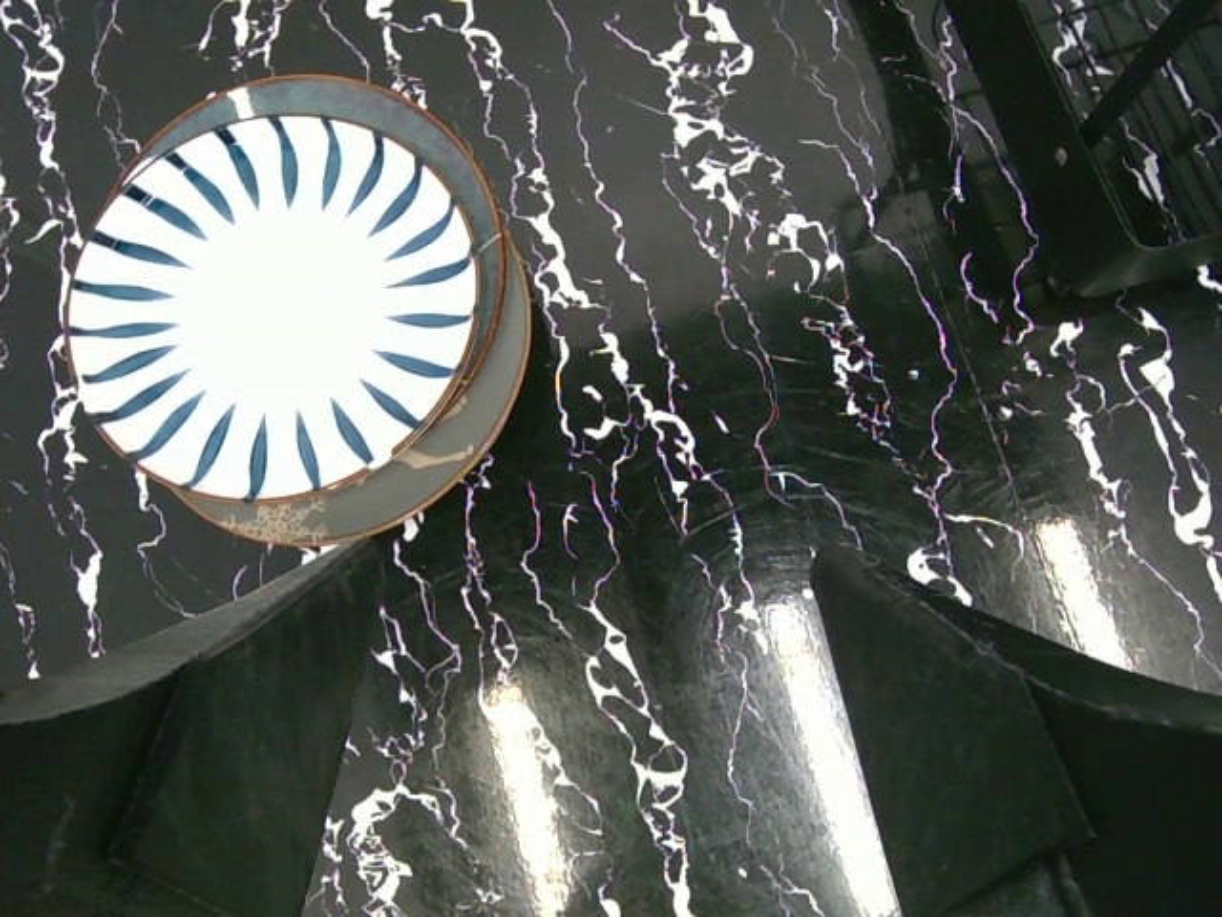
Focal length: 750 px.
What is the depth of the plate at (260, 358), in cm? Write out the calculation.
Physical span ≈ 22.1 cm
Opposite edges: (147, 471), (425, 113)
Span in pixels = √((425 - 147)² + (471 - 113)²) = 453 px
Distance = focal length · physical span / span in pixels = 750 · 22.1 / 453 = 36.6 cm
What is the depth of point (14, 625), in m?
0.39
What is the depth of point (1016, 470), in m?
0.37
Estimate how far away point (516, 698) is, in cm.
36.6
